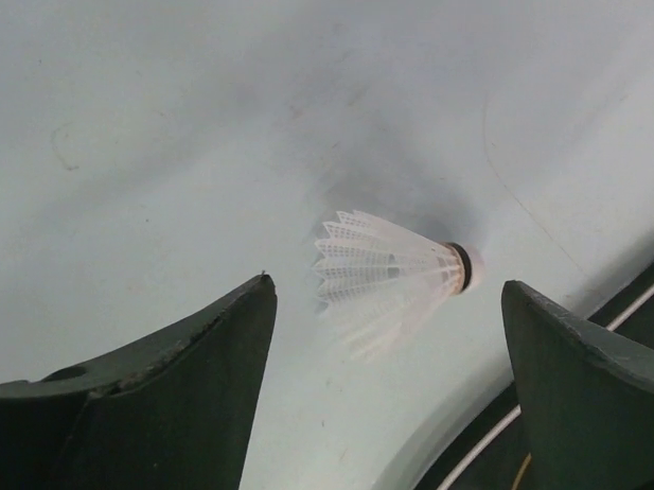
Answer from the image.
<question>The white shuttlecock located at (393,273) closer than 16 cm to the fingertips? Return a boolean.</question>
<answer>True</answer>
